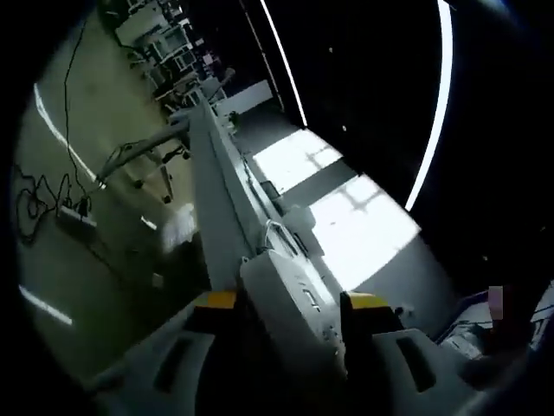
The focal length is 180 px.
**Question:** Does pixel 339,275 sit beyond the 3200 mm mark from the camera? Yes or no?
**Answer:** No

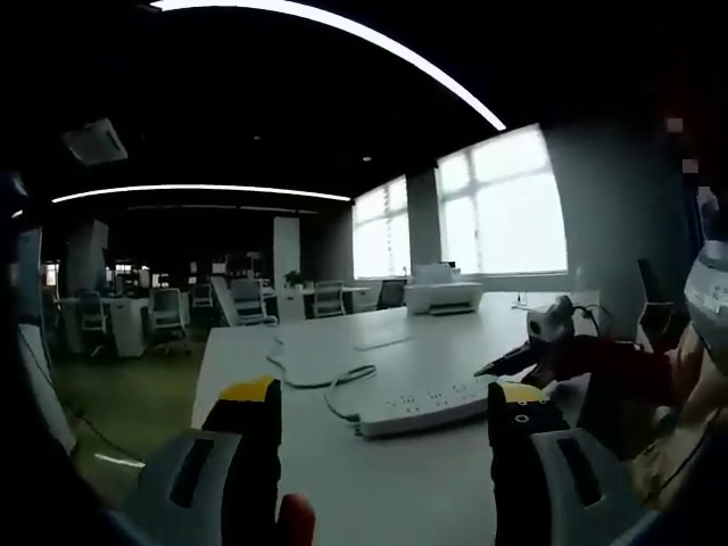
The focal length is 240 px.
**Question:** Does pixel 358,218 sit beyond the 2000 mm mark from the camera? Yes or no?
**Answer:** Yes

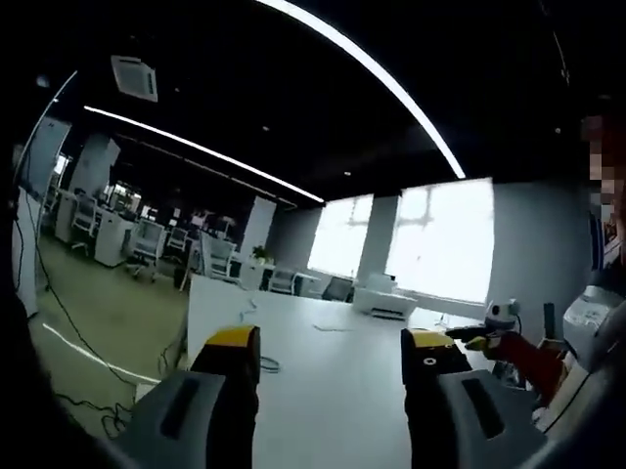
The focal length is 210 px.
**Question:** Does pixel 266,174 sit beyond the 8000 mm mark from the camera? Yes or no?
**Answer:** No

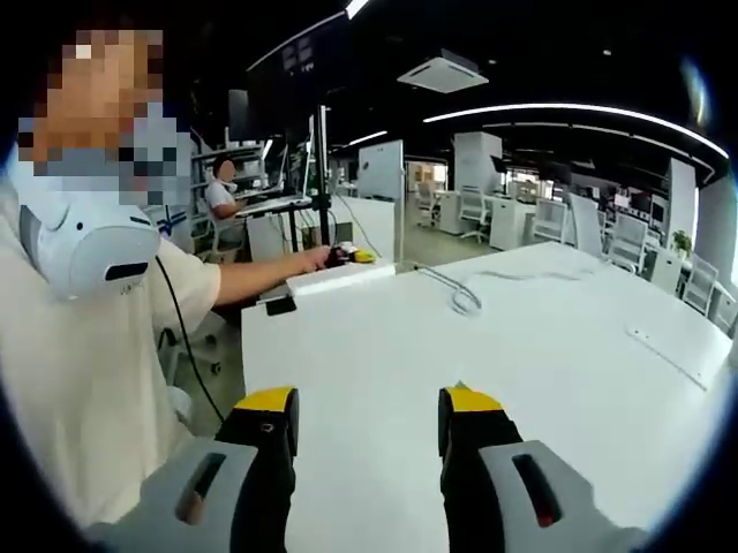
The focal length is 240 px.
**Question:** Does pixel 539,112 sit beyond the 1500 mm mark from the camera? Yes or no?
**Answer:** Yes

